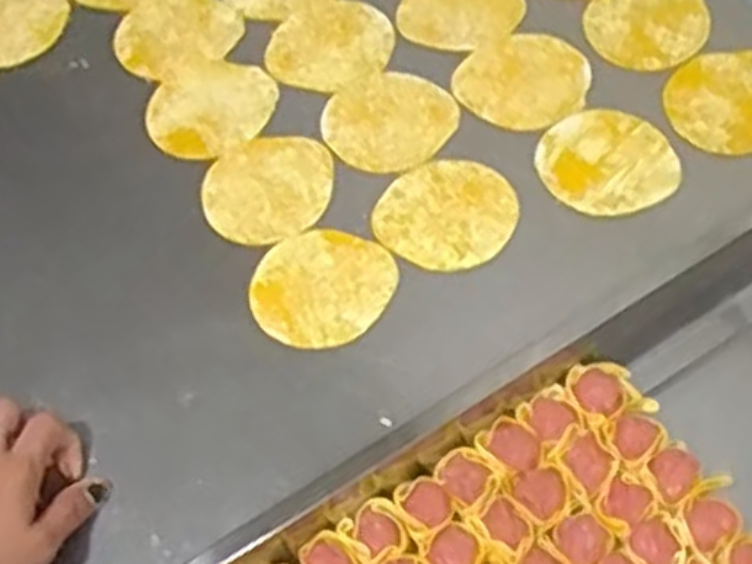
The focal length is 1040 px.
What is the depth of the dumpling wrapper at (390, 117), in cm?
69.4
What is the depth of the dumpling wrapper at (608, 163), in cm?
66.9
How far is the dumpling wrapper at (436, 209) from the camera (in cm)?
66.0
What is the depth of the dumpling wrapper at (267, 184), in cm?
67.7
